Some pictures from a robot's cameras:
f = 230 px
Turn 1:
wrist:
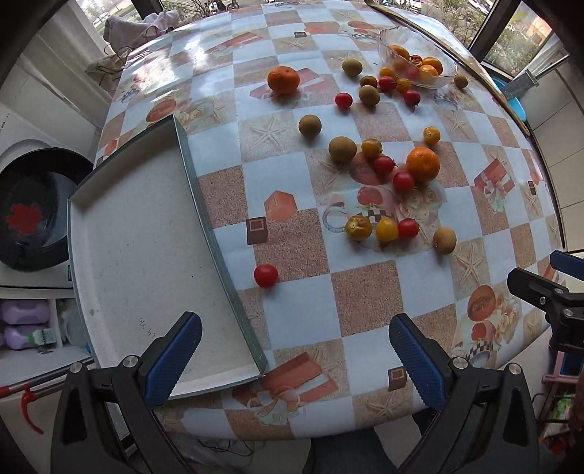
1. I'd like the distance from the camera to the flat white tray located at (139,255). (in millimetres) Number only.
208
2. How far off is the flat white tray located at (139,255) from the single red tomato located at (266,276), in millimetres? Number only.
150
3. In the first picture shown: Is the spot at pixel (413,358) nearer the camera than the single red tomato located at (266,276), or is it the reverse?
spot at pixel (413,358)
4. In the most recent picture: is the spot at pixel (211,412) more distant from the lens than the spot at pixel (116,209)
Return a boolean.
False
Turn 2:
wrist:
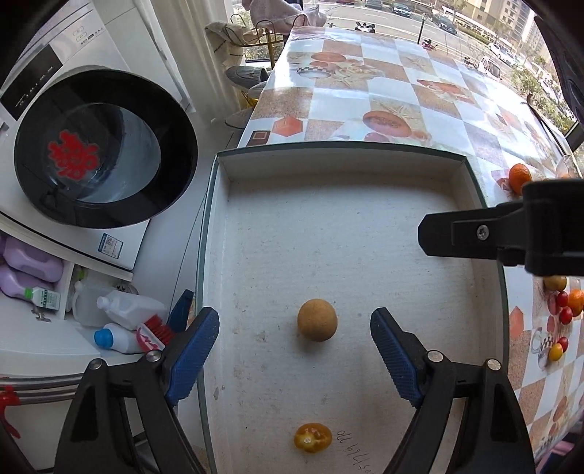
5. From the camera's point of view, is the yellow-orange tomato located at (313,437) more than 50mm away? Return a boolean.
True
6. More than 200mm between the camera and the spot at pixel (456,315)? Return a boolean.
False
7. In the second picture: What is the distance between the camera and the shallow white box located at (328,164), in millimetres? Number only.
165
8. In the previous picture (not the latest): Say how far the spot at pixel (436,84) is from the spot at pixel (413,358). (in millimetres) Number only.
329
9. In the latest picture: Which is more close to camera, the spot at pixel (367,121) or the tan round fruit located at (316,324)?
tan round fruit located at (316,324)
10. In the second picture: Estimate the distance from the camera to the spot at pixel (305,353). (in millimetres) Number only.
135
